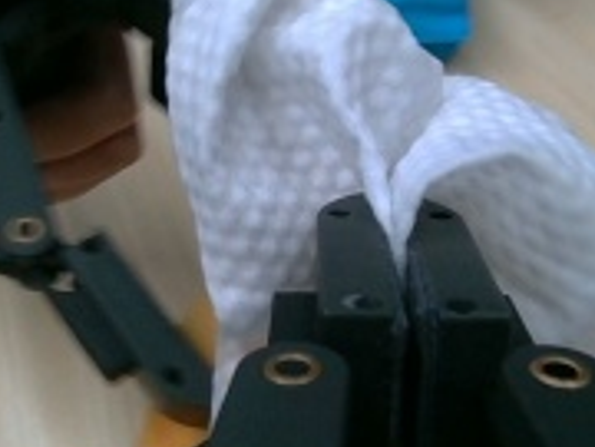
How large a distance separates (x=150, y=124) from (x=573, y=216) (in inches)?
9.96

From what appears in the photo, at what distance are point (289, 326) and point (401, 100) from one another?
0.046 meters

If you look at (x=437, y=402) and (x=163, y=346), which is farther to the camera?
(x=163, y=346)

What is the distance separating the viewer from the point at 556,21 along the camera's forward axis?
1.209 feet

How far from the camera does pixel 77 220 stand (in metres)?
0.288

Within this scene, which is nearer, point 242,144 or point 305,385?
point 305,385

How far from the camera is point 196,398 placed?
123mm

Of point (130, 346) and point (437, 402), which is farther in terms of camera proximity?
point (130, 346)

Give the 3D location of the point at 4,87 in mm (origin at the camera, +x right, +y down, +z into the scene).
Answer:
(-55, -25, 135)

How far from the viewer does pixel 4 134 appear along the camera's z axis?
134 mm

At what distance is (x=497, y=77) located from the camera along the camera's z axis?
339 mm

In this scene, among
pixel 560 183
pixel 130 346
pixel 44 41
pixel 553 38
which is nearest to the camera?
pixel 560 183

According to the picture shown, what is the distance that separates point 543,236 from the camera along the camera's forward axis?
105mm

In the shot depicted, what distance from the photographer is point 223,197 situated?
0.374 ft

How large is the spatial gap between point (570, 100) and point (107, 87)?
221mm

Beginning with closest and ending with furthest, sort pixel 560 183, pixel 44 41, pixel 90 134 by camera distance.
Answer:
1. pixel 560 183
2. pixel 44 41
3. pixel 90 134

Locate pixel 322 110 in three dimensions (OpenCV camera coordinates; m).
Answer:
(0.004, -0.018, 0.113)

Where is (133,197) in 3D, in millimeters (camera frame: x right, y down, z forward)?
(-67, -11, 296)

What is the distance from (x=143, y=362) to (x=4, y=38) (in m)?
0.073

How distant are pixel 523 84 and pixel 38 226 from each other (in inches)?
10.41

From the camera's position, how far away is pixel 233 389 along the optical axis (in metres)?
0.068

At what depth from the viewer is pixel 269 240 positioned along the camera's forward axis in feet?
0.377
